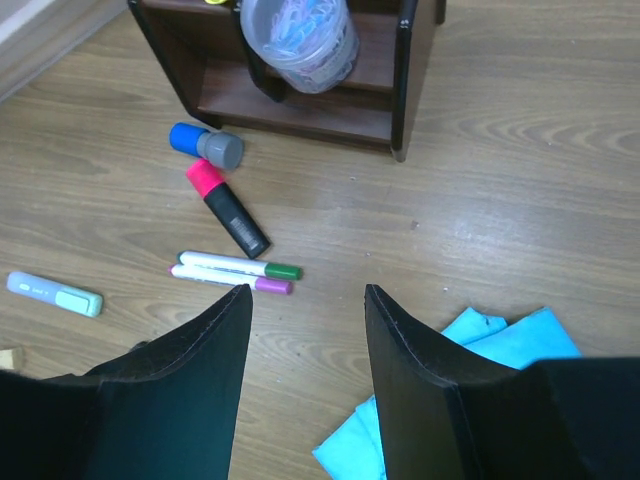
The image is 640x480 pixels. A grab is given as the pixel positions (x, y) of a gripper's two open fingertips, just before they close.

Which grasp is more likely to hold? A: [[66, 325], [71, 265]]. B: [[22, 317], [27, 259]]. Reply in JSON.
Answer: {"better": "A", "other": "off_balance"}

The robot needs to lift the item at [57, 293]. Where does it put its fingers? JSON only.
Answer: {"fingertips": [[54, 311], [61, 271]]}

